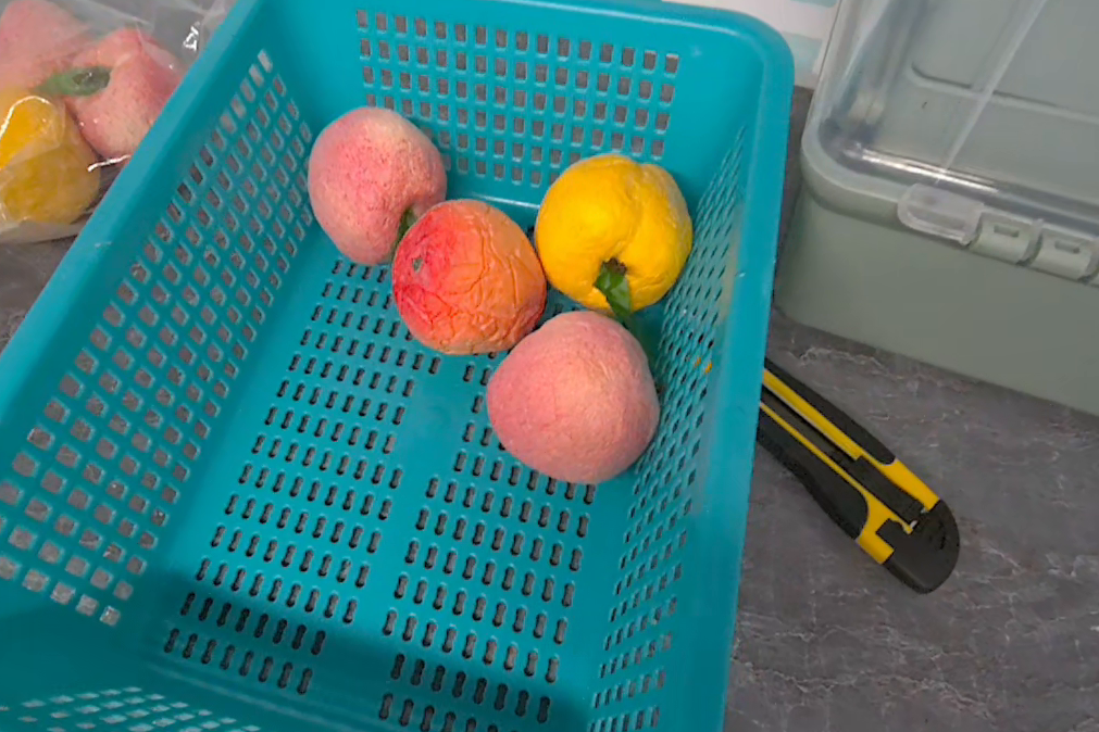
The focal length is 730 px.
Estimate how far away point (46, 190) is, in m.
0.380
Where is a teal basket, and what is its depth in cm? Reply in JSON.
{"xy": [227, 553], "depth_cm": 33.5}
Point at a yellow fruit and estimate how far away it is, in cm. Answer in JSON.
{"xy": [16, 164], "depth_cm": 36.7}
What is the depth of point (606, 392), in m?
0.293
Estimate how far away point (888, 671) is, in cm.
30.3
